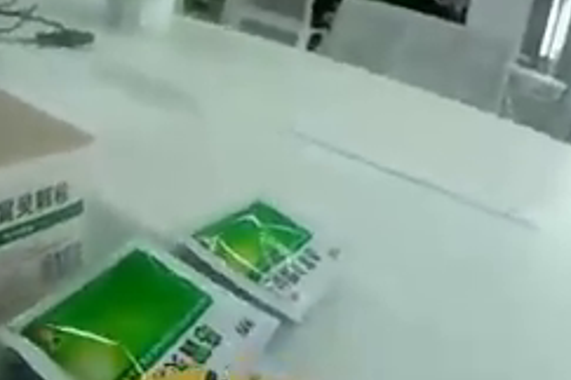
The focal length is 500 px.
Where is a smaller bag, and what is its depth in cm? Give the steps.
Pixel: (257, 252)
Opposite edges: (209, 222), (326, 289)
Size in pixels = √((326 - 209)² + (289 - 222)²) = 135 px
Actual size ≈ 6.7 cm
Distance = focal length · actual size / size in pixels = 500 · 6.7 / 135 = 24.8 cm
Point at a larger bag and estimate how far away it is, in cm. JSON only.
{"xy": [125, 322], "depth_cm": 16.0}
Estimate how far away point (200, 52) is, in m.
0.854
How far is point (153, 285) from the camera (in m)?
0.183
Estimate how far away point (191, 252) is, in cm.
22.7
